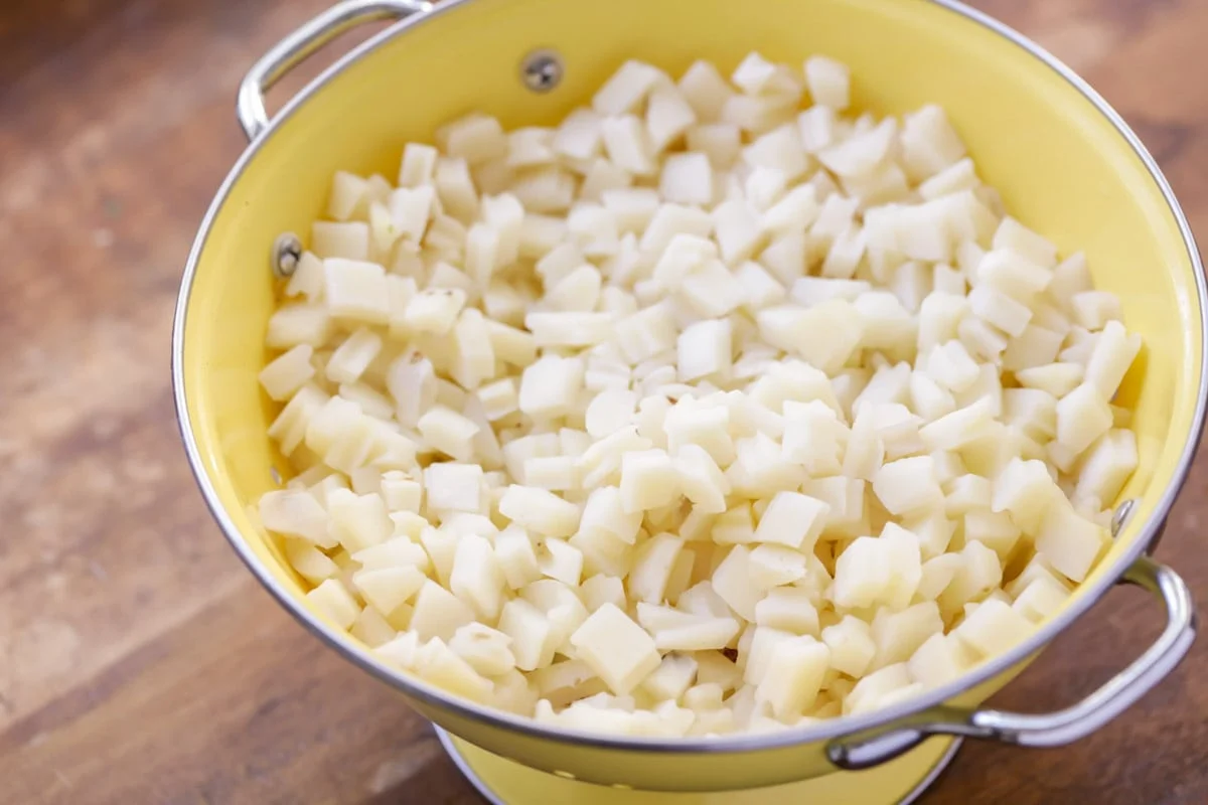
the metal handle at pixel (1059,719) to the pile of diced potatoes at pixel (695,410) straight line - 12.1 cm.
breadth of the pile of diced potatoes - 21.3 cm.
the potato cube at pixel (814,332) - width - 1.5 cm.
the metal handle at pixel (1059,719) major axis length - 7.8 cm.
